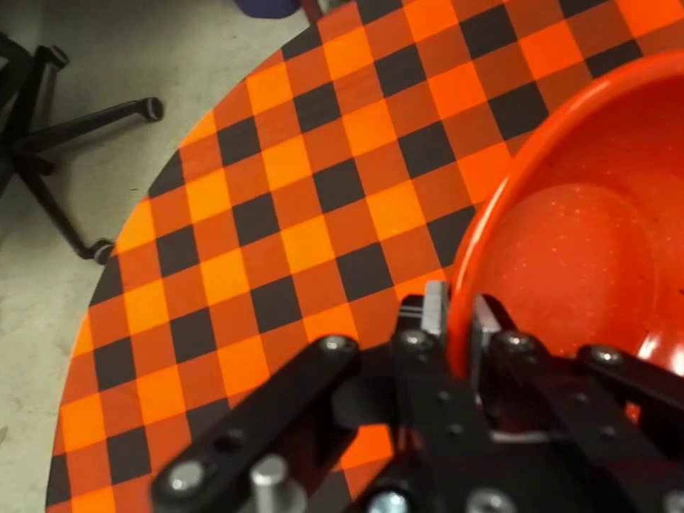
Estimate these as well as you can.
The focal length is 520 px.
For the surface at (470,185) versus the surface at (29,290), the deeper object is the surface at (29,290).
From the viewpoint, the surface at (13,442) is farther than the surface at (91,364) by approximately 35 inches.
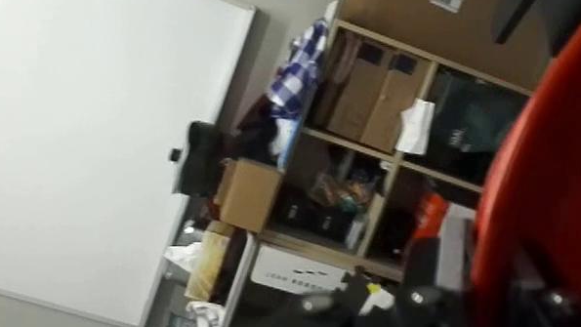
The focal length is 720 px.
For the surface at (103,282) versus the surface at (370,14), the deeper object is the surface at (103,282).
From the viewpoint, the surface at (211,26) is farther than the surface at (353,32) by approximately 21 inches.
